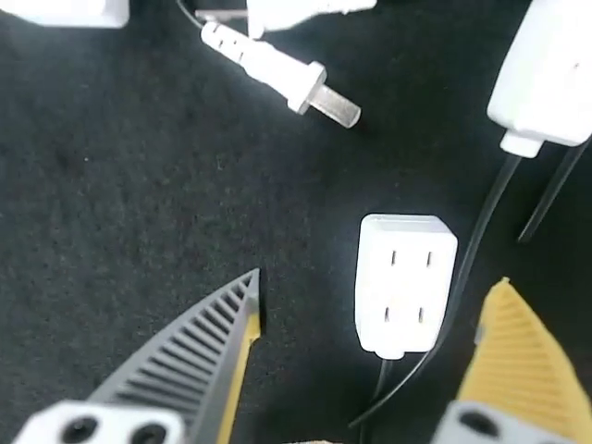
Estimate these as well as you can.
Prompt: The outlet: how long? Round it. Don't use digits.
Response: five centimetres

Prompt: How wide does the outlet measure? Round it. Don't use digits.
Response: three centimetres

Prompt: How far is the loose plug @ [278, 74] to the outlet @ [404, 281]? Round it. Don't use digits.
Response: eight centimetres

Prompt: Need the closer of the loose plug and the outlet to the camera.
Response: the loose plug

